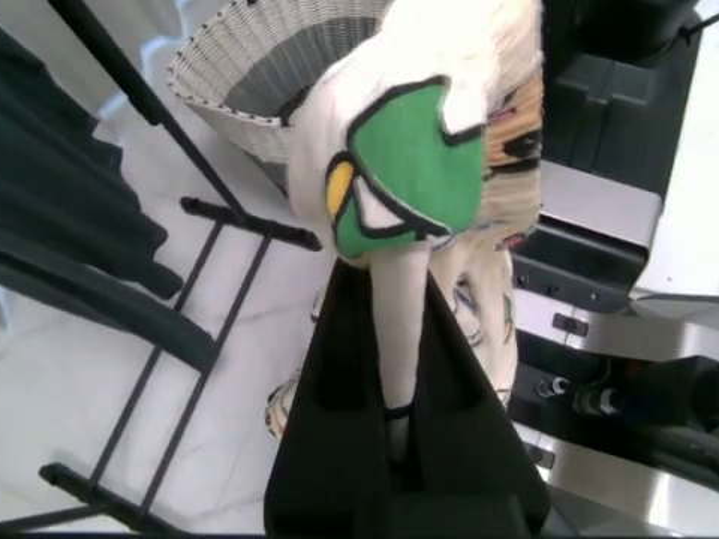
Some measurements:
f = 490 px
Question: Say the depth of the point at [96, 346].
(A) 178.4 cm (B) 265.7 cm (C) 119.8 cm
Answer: (C)

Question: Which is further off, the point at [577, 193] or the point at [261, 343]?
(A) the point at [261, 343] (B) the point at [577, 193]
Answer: (A)

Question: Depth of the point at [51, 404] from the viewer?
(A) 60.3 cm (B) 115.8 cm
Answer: (B)

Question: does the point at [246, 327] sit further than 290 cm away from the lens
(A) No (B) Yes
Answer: (A)

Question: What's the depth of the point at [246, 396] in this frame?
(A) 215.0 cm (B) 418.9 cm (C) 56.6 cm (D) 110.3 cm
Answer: (D)

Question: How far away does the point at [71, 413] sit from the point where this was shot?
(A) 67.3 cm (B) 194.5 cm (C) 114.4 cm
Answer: (C)

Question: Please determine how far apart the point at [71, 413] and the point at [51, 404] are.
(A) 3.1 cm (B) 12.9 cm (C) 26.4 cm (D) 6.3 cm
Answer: (D)

